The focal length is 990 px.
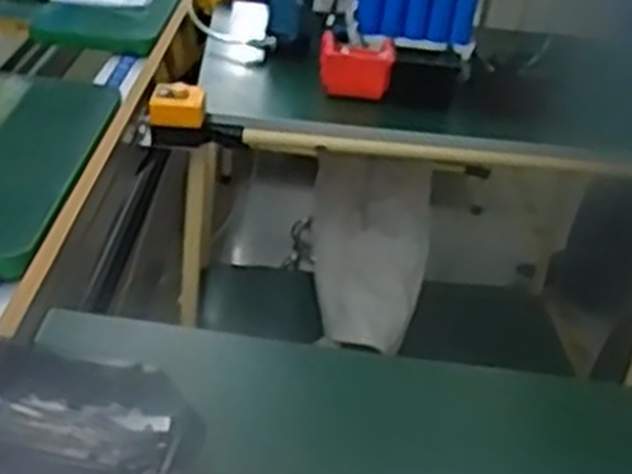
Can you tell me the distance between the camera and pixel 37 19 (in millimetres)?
1612

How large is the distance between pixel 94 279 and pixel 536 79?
0.79 meters

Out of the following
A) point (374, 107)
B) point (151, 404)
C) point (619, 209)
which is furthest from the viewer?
point (619, 209)

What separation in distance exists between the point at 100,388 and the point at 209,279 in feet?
4.49

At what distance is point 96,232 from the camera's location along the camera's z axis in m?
1.17

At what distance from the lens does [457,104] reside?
61.67 inches

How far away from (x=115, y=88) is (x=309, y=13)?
1.399ft

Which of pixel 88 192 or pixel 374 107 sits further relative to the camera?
pixel 374 107

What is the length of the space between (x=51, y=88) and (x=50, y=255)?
1.735 feet

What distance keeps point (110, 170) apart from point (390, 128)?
0.51 metres

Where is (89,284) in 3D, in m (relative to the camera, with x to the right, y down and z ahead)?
(-0.378, 0.079, 1.635)

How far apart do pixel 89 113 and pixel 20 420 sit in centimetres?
71.3

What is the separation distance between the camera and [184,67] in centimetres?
183.0

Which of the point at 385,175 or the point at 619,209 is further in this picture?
the point at 619,209

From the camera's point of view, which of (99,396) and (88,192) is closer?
(99,396)

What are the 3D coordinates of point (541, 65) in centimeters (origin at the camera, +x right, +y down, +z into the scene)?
(34.0, -26.0, 151.9)

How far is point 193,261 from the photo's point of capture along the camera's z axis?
1525 mm

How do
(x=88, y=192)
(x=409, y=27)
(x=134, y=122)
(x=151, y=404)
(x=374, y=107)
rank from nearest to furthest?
(x=151, y=404), (x=88, y=192), (x=134, y=122), (x=374, y=107), (x=409, y=27)

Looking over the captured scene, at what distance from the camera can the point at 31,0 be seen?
5.425 ft

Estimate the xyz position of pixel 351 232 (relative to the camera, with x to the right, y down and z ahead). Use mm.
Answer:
(67, -8, 1882)

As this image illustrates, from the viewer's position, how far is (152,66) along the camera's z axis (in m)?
1.45

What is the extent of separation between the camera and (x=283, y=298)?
6.783ft

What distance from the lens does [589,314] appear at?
2.26 m
